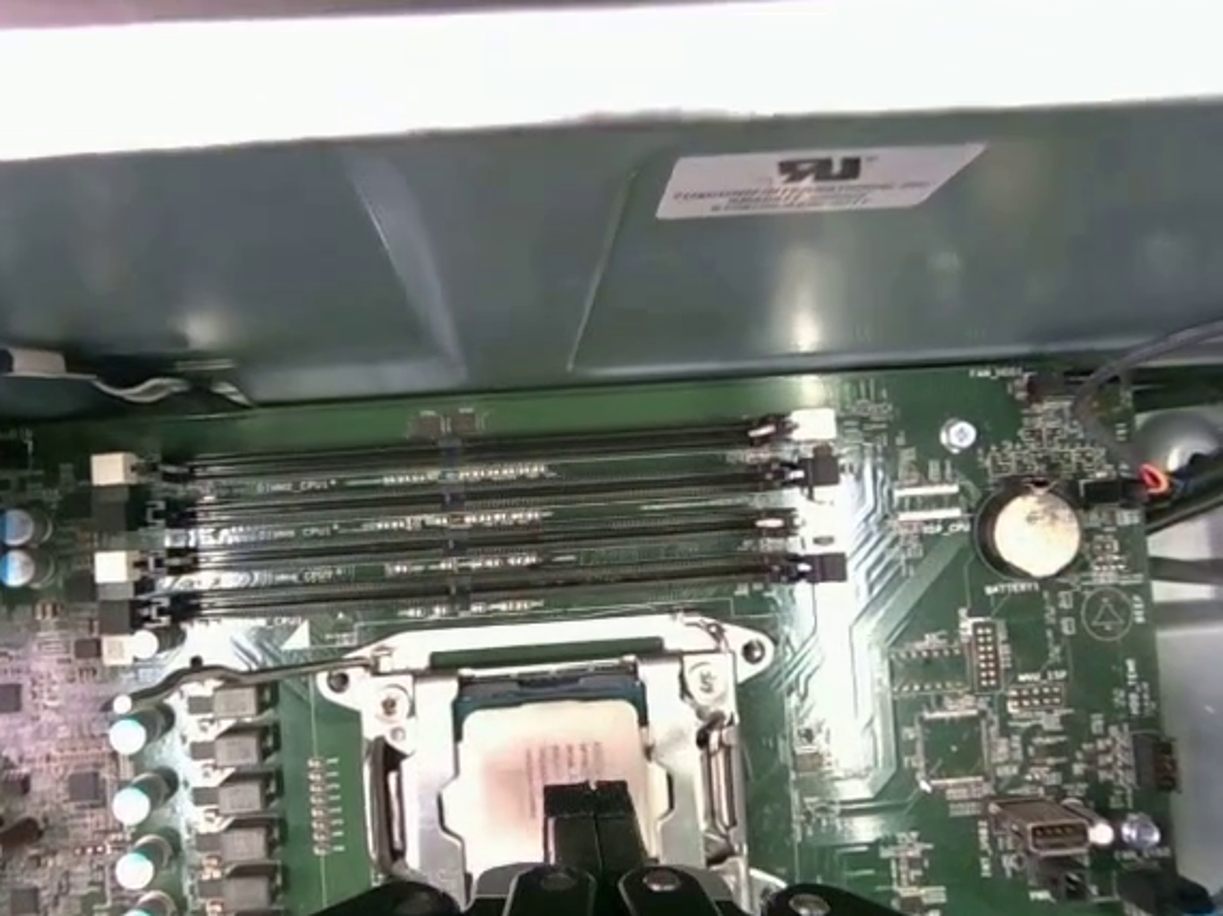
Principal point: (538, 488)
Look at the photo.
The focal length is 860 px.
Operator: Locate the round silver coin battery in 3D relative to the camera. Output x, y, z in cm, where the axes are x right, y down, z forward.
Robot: (11.2, 0.9, 19.2)
